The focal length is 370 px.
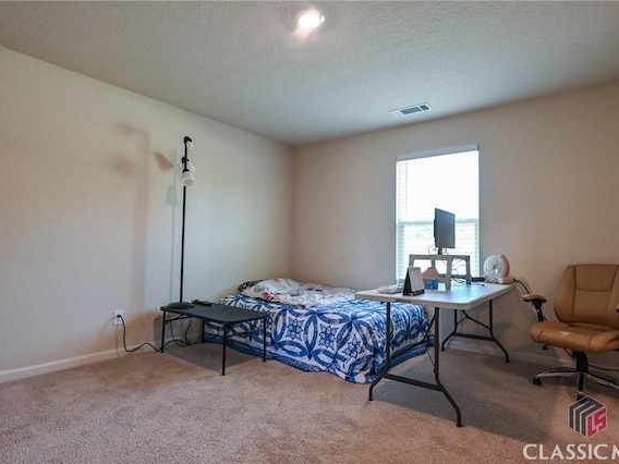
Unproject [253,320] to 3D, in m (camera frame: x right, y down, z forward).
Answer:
(-0.50, 0.79, 3.29)

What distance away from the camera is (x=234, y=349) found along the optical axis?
3.75 m

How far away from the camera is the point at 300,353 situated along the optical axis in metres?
3.22

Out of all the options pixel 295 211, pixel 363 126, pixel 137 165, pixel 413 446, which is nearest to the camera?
pixel 413 446

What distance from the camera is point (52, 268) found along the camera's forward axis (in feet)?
9.93

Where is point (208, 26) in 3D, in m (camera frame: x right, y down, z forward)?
(-0.67, -1.37, 2.49)

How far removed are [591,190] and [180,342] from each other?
414 cm

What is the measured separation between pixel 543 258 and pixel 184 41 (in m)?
3.54

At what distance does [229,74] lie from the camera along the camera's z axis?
3164mm

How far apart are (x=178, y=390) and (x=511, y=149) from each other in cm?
364

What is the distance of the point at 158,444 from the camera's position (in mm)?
1951

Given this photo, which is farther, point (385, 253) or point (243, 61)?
point (385, 253)

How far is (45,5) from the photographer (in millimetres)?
2313

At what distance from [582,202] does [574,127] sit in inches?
26.5

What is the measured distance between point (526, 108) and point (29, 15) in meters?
4.08

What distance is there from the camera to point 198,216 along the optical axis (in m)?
4.11

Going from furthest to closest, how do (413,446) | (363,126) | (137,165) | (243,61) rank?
(363,126)
(137,165)
(243,61)
(413,446)

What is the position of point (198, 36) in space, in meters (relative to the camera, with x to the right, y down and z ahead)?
(-0.77, -1.37, 2.60)

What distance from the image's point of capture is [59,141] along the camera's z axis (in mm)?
3072

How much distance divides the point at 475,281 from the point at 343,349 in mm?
1484

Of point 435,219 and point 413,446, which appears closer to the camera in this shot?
point 413,446

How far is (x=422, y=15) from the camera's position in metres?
2.34
